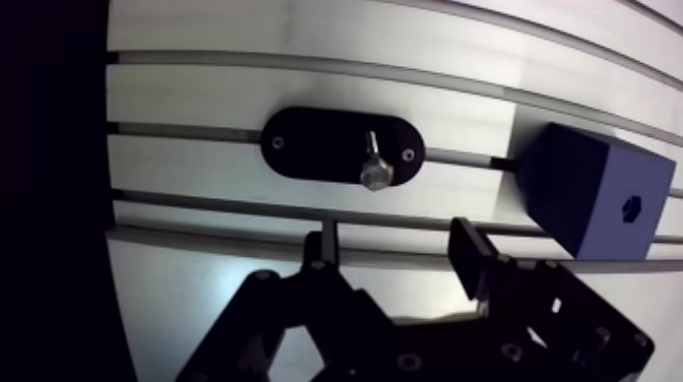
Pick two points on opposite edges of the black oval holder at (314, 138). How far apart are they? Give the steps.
Real size ≈ 10.4 cm
Edges: (260, 139), (424, 154)
Size in the image = √((424 − 260)² + (154 − 139)²) = 165 px
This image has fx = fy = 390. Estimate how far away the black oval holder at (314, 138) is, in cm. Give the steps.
Distance = focal length × real size / size in the image = 390 × 10.4 / 165 = 24.6 cm
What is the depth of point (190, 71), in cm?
23.1
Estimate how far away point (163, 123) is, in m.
0.244
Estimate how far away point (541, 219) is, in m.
0.248
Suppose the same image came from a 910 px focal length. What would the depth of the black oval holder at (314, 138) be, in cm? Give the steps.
Distance = focal length × real size / size in the image = 910 × 10.4 / 165 = 57.4 cm
